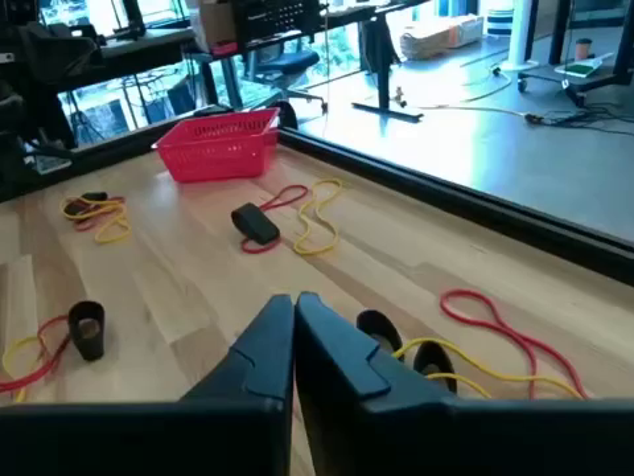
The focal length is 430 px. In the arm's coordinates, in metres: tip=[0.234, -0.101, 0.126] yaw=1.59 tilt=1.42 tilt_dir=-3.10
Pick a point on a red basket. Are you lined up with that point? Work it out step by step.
Red basket: pixel (217, 147)
Spot straight below the gripper: below the image
Offset right in the image: about -0.074 m
Offset up in the image: about 0.431 m
Image right, in the arm's axes = (cos(yaw), sin(yaw)) = (cos(1.59), sin(1.59)) = (-0.019, 1.000)
Image up, in the arm's axes = (-sin(yaw), cos(yaw)) = (-1.000, -0.019)
Move = offset right * image right + offset up * image up = -0.074 * (-0.019, 1.000) + 0.431 * (-1.000, -0.019) = (-0.430, -0.082) m
Goal = tip + move = (0.234, -0.101) + (-0.430, -0.082) = (-0.196, -0.183) m
Distance to move = sqrt((-0.430)^2 + (-0.082)^2) = 0.438 m
Lined up (within 0.02 m)? 0.438 >= 0.02, so no
